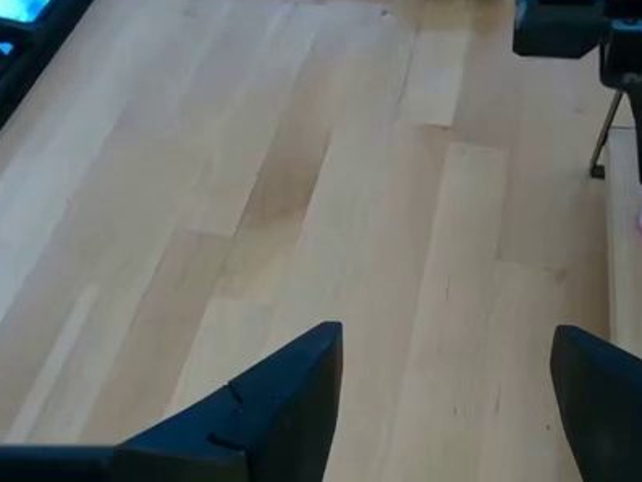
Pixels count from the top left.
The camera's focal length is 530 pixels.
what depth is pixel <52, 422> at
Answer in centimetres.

35.1 cm.

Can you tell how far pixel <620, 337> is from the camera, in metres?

0.259 m.

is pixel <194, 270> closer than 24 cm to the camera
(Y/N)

N.

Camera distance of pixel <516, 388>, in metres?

0.299 m.

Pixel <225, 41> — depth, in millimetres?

514 mm.

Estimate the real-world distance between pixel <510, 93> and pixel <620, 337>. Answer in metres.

0.236 m.

